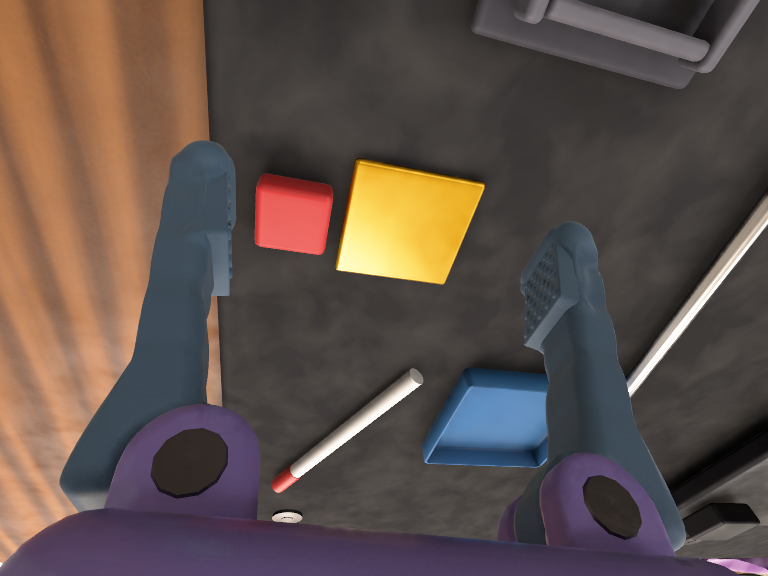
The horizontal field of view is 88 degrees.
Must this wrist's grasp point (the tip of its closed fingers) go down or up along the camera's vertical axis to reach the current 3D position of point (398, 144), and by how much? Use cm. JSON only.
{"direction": "up", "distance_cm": 5.7}

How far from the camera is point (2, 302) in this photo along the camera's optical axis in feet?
0.960

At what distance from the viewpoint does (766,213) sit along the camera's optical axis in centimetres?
25.0

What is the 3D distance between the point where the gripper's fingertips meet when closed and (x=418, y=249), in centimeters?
12.9

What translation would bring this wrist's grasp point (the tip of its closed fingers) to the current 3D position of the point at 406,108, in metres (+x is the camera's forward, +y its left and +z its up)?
(0.075, -0.009, 0.072)

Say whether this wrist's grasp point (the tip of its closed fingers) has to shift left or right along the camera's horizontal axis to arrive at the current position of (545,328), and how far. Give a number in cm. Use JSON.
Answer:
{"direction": "right", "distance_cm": 4.3}

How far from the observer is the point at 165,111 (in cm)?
21.7

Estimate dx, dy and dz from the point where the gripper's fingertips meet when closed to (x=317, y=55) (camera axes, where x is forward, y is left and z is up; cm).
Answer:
(5.6, 3.5, 8.9)

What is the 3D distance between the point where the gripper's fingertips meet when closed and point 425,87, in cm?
10.7

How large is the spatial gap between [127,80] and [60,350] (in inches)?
9.57

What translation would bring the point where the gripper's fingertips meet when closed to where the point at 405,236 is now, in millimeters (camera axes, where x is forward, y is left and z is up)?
(120, -11, 10)

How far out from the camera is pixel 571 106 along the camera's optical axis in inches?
8.45

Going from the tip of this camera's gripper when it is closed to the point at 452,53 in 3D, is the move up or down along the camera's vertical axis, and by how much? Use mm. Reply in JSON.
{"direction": "up", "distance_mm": 92}

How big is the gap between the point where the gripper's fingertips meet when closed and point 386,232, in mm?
117

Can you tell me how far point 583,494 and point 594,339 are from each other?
0.146 ft

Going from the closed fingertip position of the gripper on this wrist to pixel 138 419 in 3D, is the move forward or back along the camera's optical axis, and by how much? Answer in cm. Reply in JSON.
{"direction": "back", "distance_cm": 7.5}

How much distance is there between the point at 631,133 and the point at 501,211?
0.269 ft

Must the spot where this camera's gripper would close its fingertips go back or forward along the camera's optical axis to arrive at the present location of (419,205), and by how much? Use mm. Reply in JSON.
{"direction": "forward", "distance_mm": 106}

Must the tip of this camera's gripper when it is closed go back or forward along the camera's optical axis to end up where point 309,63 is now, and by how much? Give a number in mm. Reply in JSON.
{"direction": "forward", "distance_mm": 58}

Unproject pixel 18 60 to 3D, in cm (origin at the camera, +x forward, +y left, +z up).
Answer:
(19.7, 18.2, 11.3)
